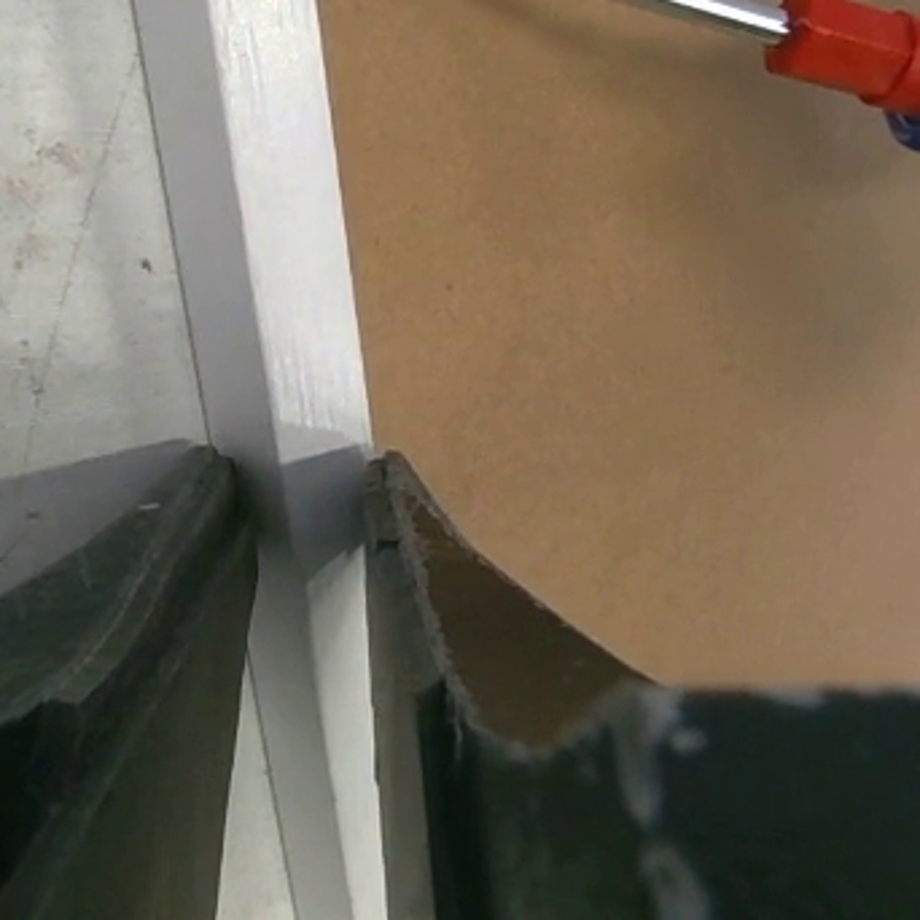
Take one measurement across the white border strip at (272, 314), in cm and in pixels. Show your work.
True span ≈ 2.1 cm
Endpoints: (191, 327), (353, 302)
Span in the image = √((353 - 191)² + (327 - 302)²) = 164 px
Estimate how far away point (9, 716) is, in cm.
6.4
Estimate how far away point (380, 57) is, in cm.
15.3
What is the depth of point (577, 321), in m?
0.190
